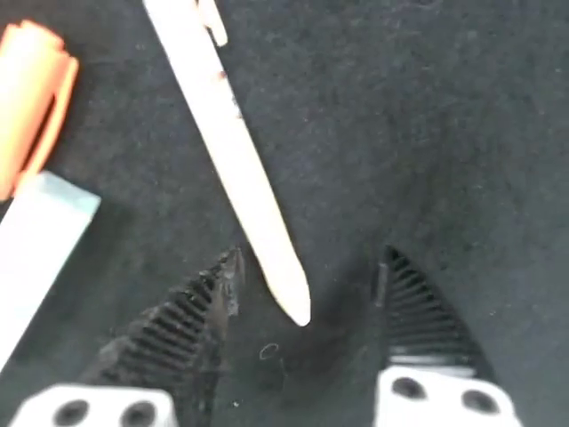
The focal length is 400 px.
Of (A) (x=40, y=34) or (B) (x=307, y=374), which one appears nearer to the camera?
(A) (x=40, y=34)

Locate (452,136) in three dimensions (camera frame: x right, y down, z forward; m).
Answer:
(0.049, -0.024, 0.123)

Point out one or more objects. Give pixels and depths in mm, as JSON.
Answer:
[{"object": "eraser", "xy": [36, 250], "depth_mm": 98}, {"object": "pale yellow pen", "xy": [231, 150], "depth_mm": 109}]

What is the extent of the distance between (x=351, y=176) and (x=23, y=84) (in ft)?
0.285

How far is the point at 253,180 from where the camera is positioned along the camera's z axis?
114 millimetres

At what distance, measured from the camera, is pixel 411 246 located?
134mm

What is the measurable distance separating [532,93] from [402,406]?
0.103 m

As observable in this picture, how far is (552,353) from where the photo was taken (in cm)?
16.2

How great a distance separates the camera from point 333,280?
0.132 meters

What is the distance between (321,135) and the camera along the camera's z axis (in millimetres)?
116

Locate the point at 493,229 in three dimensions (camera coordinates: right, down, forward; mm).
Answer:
(69, 5, 137)

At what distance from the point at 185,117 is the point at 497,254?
0.113m

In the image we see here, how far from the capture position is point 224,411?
143 mm

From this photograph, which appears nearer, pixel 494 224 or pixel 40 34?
pixel 40 34

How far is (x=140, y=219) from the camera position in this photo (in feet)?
0.376

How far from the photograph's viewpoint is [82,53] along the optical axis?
0.099 meters

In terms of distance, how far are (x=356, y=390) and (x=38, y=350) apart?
108 mm
